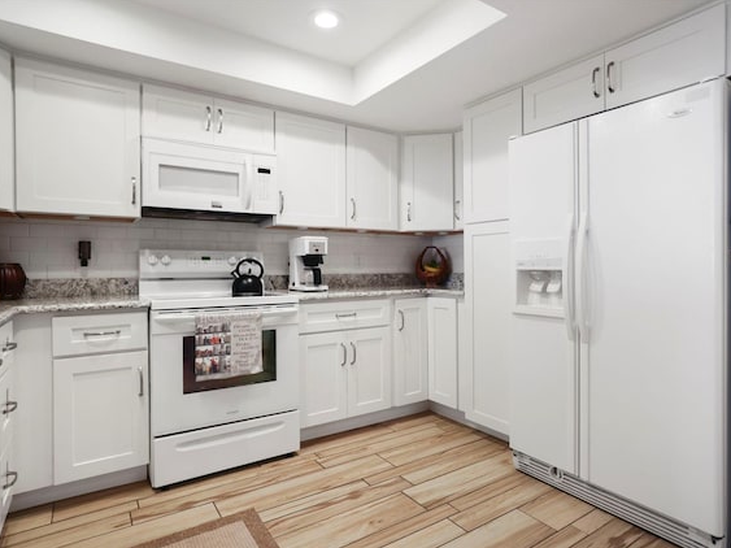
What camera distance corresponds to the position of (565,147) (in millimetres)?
2076

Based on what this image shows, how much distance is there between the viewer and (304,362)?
277 cm

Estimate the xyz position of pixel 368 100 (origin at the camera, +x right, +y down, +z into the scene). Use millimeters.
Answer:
(18, -1144, 2875)

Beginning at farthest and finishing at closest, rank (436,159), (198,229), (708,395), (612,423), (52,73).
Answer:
(436,159) → (198,229) → (52,73) → (612,423) → (708,395)

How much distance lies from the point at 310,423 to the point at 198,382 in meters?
0.81

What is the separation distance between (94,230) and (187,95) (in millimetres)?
992

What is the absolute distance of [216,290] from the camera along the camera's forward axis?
2903mm

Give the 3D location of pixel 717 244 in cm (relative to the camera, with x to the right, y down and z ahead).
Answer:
(130, -11, 159)

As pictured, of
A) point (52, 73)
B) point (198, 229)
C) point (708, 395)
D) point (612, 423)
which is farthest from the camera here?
point (198, 229)

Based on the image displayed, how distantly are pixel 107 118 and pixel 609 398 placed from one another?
115 inches

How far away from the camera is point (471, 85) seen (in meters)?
2.62

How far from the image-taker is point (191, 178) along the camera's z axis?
2.58 metres

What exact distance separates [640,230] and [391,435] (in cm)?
196

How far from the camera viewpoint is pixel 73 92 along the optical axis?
7.65 feet

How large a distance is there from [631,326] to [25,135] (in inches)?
119

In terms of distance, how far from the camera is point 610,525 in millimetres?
1874

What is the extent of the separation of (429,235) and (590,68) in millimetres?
1977

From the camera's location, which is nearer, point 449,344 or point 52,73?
point 52,73

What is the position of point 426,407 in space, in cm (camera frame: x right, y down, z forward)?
(48, 105, 343)

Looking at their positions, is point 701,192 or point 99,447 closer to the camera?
point 701,192

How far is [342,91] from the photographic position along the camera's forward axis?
291 cm

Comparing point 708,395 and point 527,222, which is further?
point 527,222

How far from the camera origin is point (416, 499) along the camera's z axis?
2.12m
